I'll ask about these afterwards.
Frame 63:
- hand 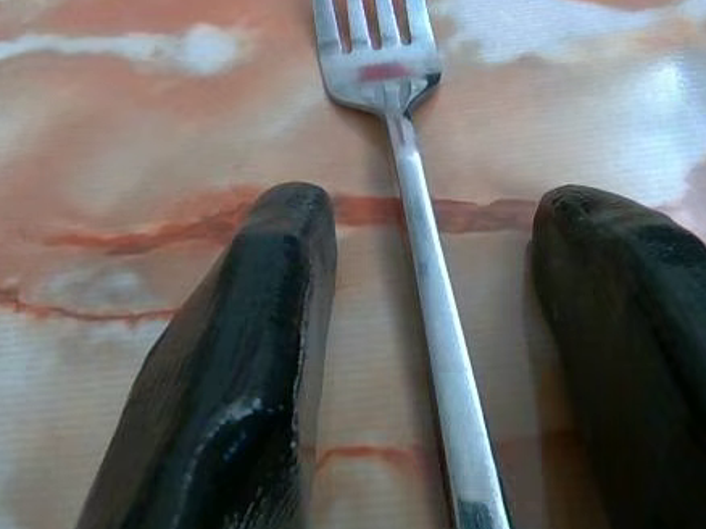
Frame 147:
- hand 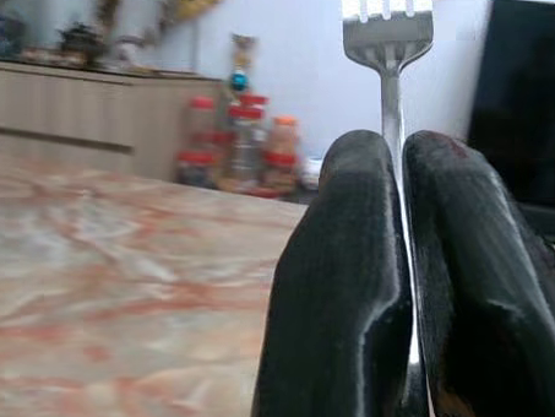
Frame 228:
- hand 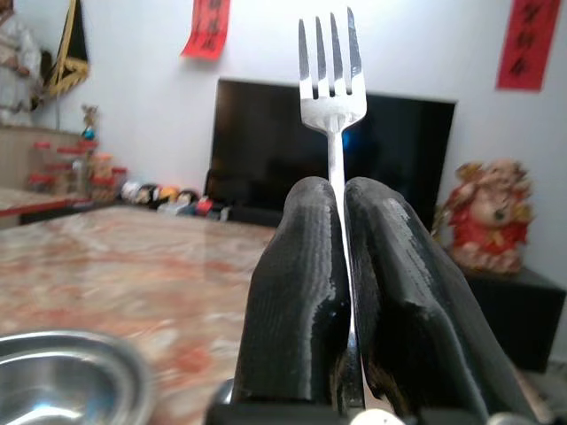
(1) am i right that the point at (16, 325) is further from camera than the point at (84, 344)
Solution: Yes
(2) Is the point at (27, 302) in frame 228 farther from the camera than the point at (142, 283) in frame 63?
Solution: Yes
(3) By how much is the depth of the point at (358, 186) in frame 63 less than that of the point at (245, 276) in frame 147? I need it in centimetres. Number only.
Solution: 43.8
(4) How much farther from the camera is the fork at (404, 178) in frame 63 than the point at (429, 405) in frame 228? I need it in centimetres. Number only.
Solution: 4.9
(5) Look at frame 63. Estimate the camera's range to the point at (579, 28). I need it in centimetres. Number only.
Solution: 13.1
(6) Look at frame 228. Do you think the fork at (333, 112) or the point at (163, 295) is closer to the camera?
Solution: fork at (333, 112)
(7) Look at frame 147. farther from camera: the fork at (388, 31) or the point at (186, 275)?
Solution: point at (186, 275)
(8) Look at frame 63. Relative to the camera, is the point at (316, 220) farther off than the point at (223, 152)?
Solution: No
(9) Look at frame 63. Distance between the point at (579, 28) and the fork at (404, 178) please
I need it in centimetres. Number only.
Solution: 5.4
